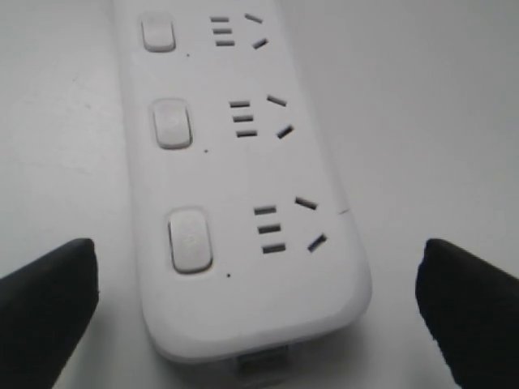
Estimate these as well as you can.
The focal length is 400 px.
How far apart sideways are the gripper tips and the switch seen at (x=191, y=253), and in what direction? Tell me briefly.
=> For the switch seen at (x=191, y=253): 0.8 inches to the left.
Along the gripper's own up/down axis, how far is the power strip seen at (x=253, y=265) from the gripper's pointing line? Answer in a sentence.
=> I'd say 0.2 inches up.
Tell me the up/down offset of the switch seen at (x=191, y=253) relative to the end effector's line of sight in the wrist image. Tell me briefly.
=> Approximately 0.4 inches up.
